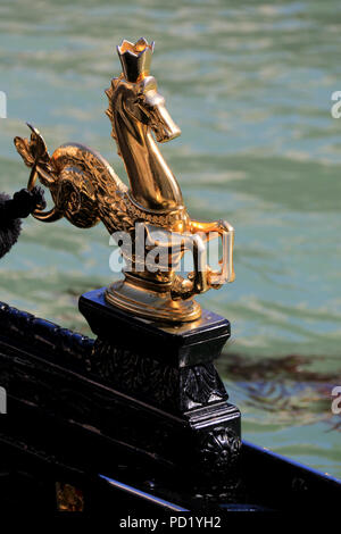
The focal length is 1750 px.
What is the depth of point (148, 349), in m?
1.797
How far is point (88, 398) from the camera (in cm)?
186.6
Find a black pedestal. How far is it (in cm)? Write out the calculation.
Pixel: (168, 385)
Edges: (98, 290), (232, 469)
Size in the image = sqrt((232 - 98)**2 + (469 - 290)**2) = 224 px
Actual size ~ 23.0 cm
Distance = focal length * actual size / size in the image = 1750 * 23.0 / 224 = 179.7 cm
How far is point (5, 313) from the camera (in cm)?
196.7
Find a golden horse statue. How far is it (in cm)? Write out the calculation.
Pixel: (135, 203)
Edges: (117, 47), (181, 322)
Size in the image = sqrt((181 - 117)**2 + (322 - 47)**2) = 282 px
Actual size ~ 29.0 cm
Distance = focal length * actual size / size in the image = 1750 * 29.0 / 282 = 180.0 cm
